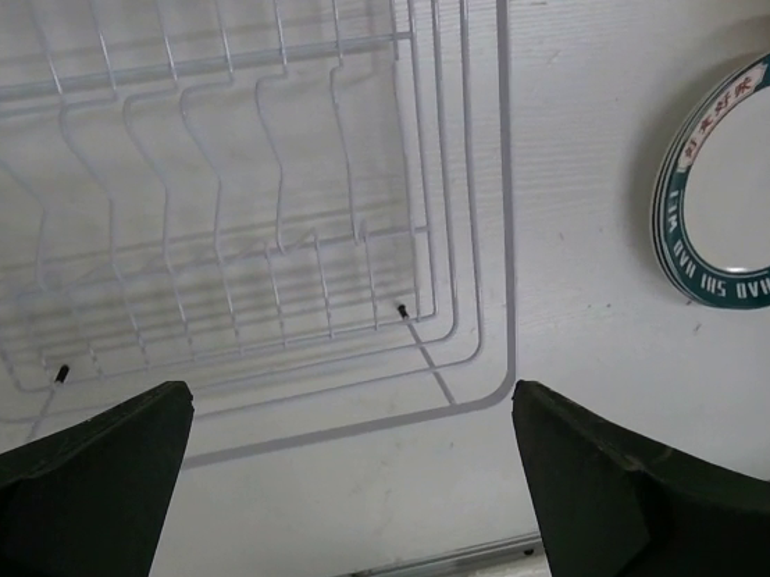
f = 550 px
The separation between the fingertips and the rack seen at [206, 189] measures 9.1 in.
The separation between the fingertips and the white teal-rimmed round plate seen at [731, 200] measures 14.5 in.
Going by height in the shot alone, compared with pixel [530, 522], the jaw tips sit higher.
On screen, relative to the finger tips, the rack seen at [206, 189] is higher.
